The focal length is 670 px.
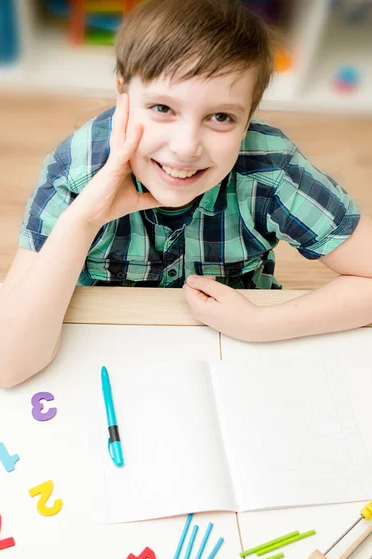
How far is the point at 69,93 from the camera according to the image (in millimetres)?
2348

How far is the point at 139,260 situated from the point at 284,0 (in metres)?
1.70

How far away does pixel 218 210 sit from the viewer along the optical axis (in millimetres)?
925

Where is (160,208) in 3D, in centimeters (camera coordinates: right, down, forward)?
(-3, -10, 92)

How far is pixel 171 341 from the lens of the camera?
0.84 metres

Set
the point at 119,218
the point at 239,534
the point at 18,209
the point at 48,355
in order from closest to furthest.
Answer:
the point at 239,534 < the point at 48,355 < the point at 119,218 < the point at 18,209

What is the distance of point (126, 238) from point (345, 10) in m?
1.91

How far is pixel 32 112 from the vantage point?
2244 millimetres

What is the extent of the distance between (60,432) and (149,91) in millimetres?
379

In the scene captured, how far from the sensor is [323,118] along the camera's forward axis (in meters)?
2.36

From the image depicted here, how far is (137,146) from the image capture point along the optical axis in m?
0.78

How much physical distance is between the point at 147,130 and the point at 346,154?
5.05 ft

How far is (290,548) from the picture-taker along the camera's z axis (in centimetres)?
66

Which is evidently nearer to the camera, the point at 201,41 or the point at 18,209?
the point at 201,41

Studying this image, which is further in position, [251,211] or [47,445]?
[251,211]

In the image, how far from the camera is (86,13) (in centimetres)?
233

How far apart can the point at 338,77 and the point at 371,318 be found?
1.73 m

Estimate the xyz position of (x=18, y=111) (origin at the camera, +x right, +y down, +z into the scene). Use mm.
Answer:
(-556, -558, 2238)

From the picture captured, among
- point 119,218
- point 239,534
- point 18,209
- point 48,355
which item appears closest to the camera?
point 239,534

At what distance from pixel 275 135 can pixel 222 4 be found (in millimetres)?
209

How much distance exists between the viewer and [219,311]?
85 centimetres

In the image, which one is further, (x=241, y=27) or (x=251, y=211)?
(x=251, y=211)

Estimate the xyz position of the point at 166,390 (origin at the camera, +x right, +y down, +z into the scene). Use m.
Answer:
(-0.02, 0.13, 0.77)
